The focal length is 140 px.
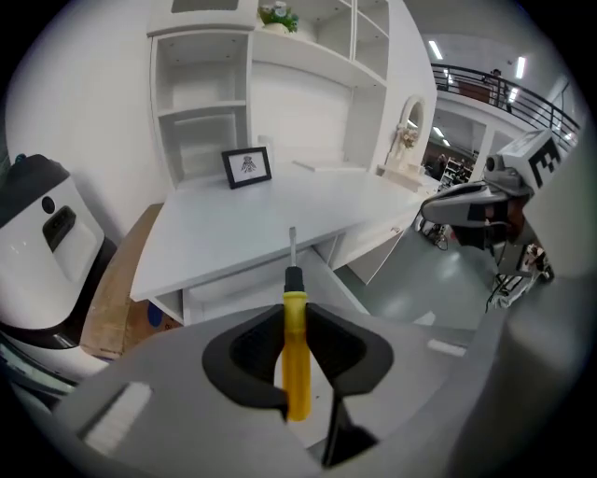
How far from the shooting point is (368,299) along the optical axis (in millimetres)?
981

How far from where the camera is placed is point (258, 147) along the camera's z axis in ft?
1.33

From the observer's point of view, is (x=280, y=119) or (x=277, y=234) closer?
(x=277, y=234)

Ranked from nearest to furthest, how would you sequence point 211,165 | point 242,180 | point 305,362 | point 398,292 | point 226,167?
point 305,362, point 226,167, point 242,180, point 211,165, point 398,292

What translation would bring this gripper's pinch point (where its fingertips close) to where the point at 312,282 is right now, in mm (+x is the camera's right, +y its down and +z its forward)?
(42, 80, 287)

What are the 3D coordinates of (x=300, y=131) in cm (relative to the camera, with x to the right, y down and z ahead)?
(2.7, -56.6, 65.0)

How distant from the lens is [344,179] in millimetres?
537

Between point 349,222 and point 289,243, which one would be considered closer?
point 289,243

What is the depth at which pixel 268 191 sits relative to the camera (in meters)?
0.38

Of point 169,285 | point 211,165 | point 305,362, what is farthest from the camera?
point 211,165

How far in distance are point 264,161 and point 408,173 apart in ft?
4.69

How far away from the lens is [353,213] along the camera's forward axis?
1.045 feet

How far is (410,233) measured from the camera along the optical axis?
5.652 feet

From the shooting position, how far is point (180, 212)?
0.913ft

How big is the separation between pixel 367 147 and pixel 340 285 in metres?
0.82

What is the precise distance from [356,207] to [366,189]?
184 millimetres

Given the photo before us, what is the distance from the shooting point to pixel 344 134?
78.4cm

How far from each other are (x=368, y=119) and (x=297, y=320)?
1001 millimetres

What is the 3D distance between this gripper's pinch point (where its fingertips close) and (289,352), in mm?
45

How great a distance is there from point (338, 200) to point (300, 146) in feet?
1.75

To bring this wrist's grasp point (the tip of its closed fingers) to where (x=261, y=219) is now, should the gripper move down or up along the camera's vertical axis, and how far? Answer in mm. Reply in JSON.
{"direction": "up", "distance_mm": 86}

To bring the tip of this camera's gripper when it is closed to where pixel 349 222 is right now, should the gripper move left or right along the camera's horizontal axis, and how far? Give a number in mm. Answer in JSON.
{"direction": "right", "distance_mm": 105}

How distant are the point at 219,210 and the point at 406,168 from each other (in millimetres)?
1766

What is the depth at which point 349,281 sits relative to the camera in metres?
1.10

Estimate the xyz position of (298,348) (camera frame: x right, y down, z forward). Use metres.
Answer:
(0.003, 0.090, 0.095)

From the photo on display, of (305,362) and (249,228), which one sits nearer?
(305,362)

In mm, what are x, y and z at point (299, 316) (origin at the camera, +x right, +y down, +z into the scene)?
(3, 64, 105)
